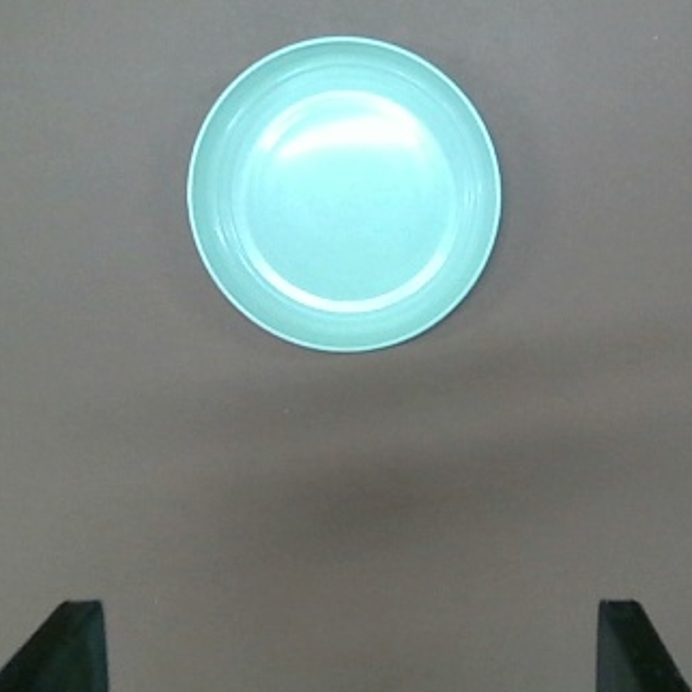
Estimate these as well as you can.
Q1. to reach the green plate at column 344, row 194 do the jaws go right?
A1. No.

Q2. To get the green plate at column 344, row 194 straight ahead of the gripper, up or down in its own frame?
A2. Shift up.

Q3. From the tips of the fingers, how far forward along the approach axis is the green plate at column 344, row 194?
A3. About 39.1 cm along the axis.

